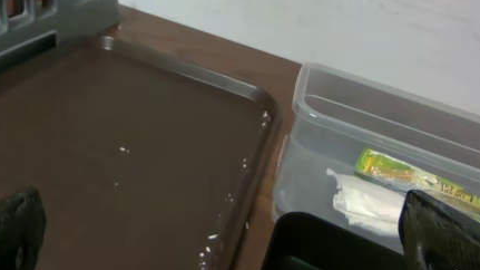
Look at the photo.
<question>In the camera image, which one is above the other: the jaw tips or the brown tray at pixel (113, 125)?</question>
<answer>In the camera image, the brown tray at pixel (113, 125) is above the jaw tips.</answer>
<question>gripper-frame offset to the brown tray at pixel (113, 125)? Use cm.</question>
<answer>Move the gripper 11.0 centimetres left, 11.9 centimetres down and 25.2 centimetres forward.</answer>
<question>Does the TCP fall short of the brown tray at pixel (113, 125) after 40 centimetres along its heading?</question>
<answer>No.</answer>
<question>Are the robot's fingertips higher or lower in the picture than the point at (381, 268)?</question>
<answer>In the picture, the robot's fingertips appear higher than the point at (381, 268).</answer>
